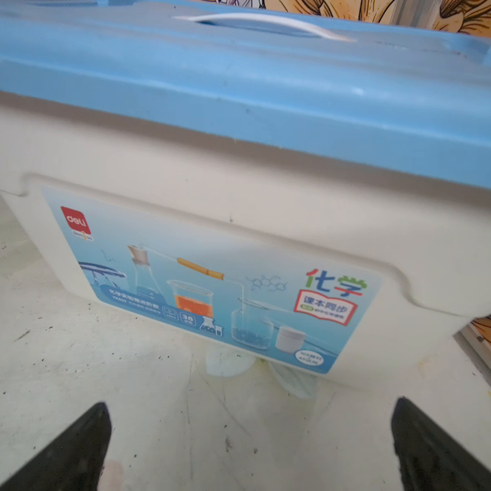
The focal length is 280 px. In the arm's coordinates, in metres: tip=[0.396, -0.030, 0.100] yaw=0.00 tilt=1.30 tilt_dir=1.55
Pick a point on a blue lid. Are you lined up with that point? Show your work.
Blue lid: pixel (245, 107)
Spot straight below the gripper: (239, 479)
Gap right in the picture ≈ -0.006 m (as if seen from straight overhead; perspective puts the point's pixel right of the landing spot)
Gap up in the picture ≈ 0.045 m
Picture right, in the arm's axes = (cos(yaw), sin(yaw)) = (cos(0.00), sin(0.00)) = (1.000, 0.000)
Picture up, in the arm's axes = (-sin(yaw), cos(yaw)) = (0.000, 1.000)
Move = gap right * picture right + gap up * picture up = -0.006 * (1.000, 0.000) + 0.045 * (0.000, 1.000) = (-0.006, 0.045) m
Target = tip + move = (0.396, -0.030) + (-0.006, 0.045) = (0.390, 0.015) m
Length of the move = sqrt((-0.006)^2 + 0.045^2) = 0.045 m
Lined up (within 0.02 m)? 0.045 >= 0.02, so no
